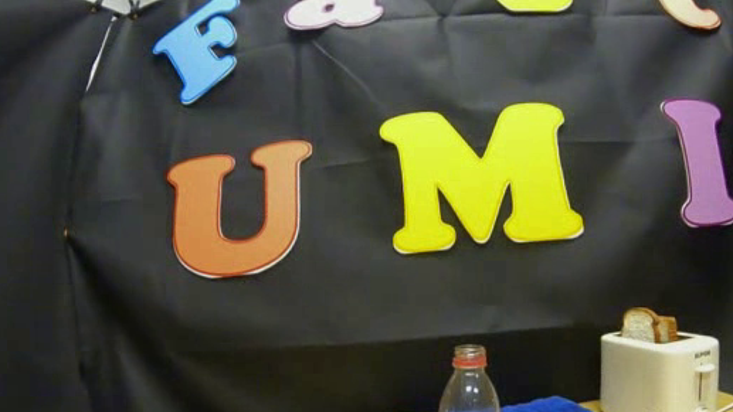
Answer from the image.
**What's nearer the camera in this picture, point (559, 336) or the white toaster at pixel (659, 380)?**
The white toaster at pixel (659, 380) is in front.

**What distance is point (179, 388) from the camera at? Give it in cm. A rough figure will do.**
Point (179, 388) sits about 75 centimeters away.

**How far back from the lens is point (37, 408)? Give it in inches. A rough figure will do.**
Point (37, 408) sits about 24 inches away.

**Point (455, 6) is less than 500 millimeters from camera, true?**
no

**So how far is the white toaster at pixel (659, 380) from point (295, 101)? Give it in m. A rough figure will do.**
approx 0.85 meters

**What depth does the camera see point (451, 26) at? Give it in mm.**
Point (451, 26) sits about 898 millimeters away.

